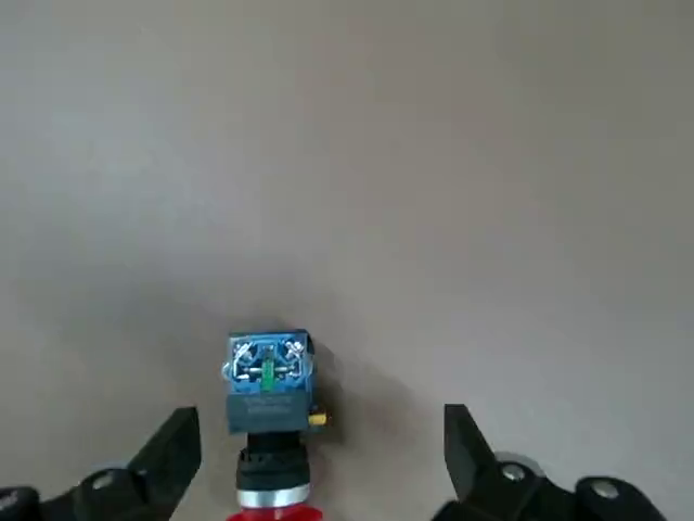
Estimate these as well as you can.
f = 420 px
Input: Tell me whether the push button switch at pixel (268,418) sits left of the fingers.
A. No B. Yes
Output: B
